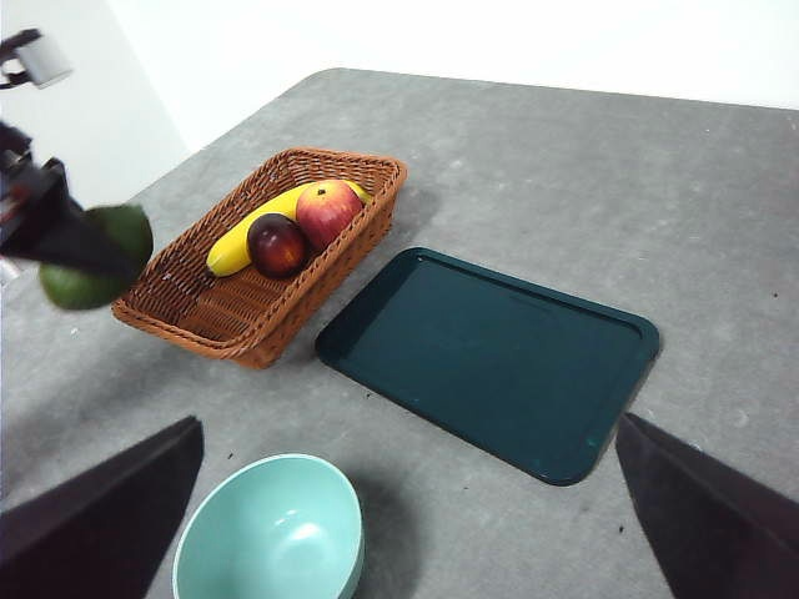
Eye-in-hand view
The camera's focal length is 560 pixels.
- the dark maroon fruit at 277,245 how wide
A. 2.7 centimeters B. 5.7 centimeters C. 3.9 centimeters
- B
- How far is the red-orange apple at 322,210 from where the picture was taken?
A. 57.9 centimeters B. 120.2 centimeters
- A
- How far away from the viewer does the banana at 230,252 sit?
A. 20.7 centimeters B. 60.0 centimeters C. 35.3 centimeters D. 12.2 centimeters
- B
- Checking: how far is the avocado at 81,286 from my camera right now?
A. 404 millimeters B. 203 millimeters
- A
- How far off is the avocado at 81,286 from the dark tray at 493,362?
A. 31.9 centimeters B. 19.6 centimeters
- A
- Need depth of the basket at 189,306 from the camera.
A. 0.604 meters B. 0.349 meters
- A
